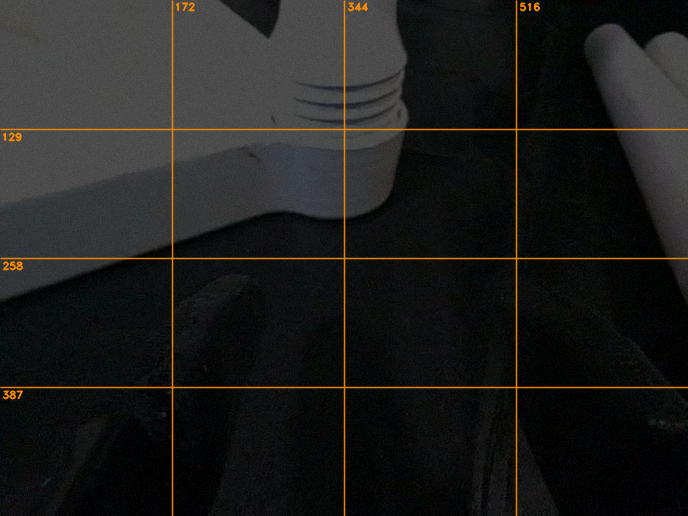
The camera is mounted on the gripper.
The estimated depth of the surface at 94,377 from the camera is 5.1 inches.
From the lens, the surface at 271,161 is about 6.4 inches away.
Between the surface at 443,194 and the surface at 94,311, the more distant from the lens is the surface at 443,194.
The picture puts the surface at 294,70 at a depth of 5.8 inches.
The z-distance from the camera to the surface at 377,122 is 6.2 inches.
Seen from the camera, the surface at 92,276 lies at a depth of 6.2 inches.
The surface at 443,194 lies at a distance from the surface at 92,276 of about 5.9 inches.
